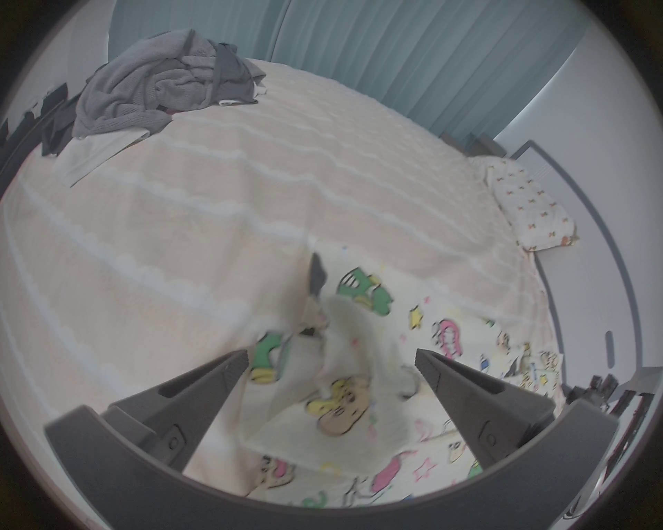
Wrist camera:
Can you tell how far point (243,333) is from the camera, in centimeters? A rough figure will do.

roughly 10cm

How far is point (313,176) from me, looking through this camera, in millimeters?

roughly 199mm

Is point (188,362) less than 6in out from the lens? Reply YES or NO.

YES

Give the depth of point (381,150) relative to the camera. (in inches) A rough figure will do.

roughly 13in

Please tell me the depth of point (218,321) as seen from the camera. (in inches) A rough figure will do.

roughly 4in

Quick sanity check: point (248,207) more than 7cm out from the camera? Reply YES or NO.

YES

